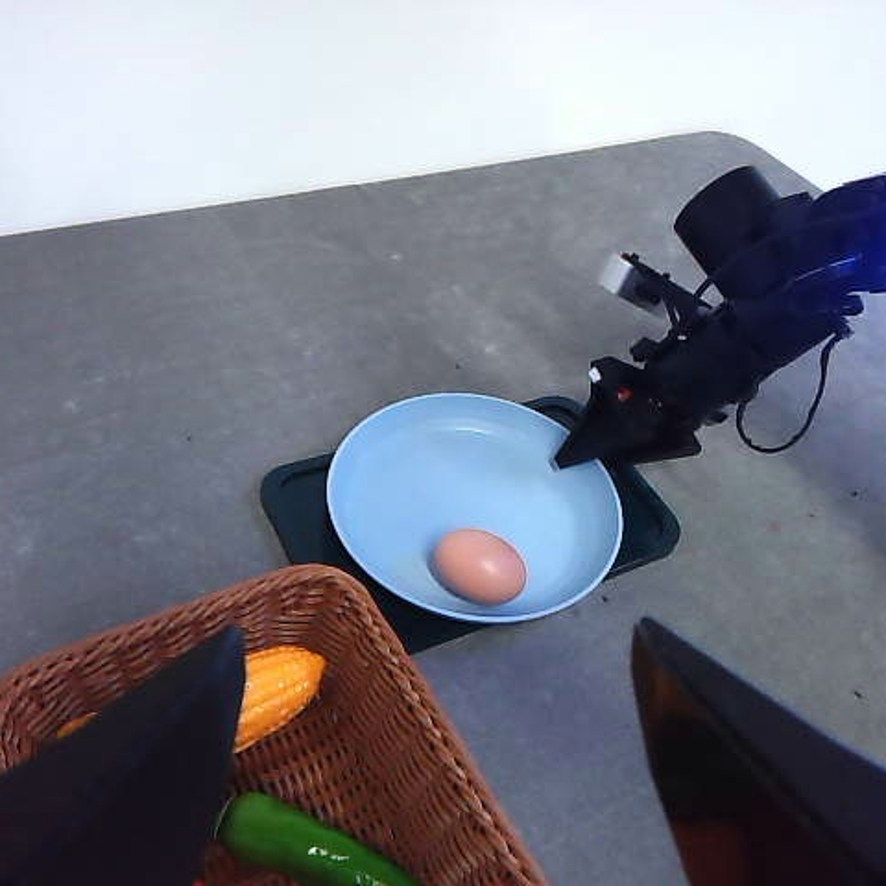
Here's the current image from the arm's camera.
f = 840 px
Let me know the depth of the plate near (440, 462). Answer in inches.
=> 24.6 inches
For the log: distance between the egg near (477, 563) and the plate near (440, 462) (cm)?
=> 12.2 centimetres
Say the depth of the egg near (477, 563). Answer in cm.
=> 52.3 centimetres
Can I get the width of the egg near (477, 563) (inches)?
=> 2.4 inches
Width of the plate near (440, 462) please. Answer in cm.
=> 20.3 centimetres
